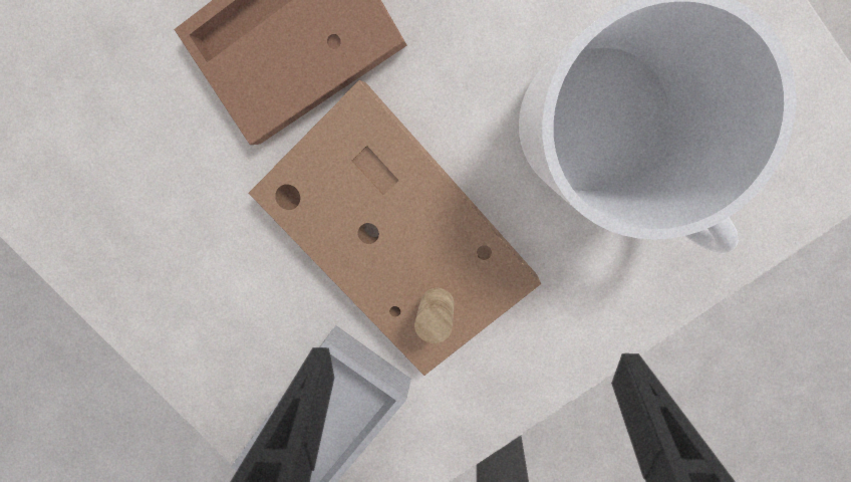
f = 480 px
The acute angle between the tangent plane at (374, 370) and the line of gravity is 1°.
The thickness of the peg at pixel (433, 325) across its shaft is 2.3 cm.
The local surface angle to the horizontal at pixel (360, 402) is 0°.
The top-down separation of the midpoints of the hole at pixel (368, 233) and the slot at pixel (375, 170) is 4.1 cm.
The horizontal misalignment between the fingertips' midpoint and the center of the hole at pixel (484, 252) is 1.7 cm.
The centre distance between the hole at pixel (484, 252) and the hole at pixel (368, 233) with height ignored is 7.6 cm.
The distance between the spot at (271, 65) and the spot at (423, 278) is 16.5 cm.
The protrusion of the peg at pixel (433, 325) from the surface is 3.6 cm.
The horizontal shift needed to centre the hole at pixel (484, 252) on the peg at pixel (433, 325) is 4.7 cm.
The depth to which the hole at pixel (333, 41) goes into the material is 0.4 cm.
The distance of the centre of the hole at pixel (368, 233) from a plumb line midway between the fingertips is 6.7 cm.
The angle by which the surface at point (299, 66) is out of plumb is 90°.
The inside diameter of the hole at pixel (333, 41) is 0.9 cm.
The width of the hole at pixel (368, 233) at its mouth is 1.4 cm.
